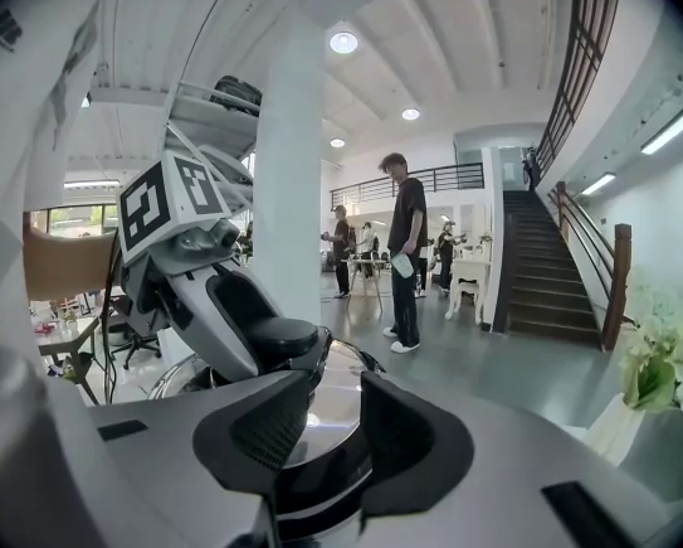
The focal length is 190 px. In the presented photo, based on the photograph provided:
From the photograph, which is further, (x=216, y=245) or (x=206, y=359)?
(x=216, y=245)

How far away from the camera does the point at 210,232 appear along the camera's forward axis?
0.15 m

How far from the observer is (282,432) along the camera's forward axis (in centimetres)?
7.3

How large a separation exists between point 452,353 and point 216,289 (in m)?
1.92

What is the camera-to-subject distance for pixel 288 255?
806 millimetres

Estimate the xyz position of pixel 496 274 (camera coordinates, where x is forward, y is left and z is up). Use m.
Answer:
(1.753, -1.680, 0.008)

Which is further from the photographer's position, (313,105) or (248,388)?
(313,105)

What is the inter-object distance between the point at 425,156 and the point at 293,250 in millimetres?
6854

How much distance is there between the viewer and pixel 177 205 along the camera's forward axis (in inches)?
4.06

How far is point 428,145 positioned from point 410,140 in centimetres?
64.6

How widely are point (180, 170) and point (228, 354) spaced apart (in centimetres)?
14.8

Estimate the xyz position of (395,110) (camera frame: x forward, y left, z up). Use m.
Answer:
(5.270, -1.887, 5.606)

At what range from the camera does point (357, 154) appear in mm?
6663

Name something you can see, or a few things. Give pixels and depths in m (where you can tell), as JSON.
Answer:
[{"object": "white pillar", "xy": [288, 179], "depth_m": 0.768}, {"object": "staircase", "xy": [552, 260]}, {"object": "person", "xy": [408, 247], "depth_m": 1.419}]

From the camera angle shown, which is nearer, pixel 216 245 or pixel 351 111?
pixel 216 245

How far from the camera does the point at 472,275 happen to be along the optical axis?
6.954 feet

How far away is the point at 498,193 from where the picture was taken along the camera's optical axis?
1624 millimetres

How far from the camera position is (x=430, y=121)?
5.13m
